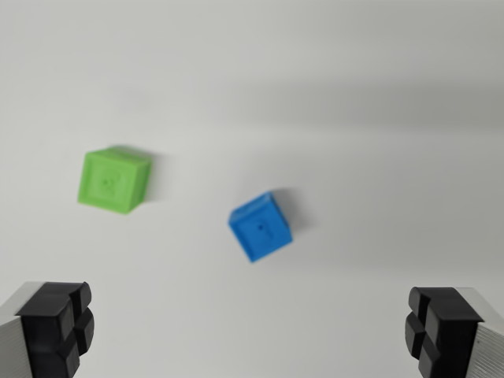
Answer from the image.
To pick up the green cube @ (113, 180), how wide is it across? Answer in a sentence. For the green cube @ (113, 180), the width is 7.6 cm.
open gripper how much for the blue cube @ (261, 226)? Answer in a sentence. The blue cube @ (261, 226) measures 5.6 cm across.
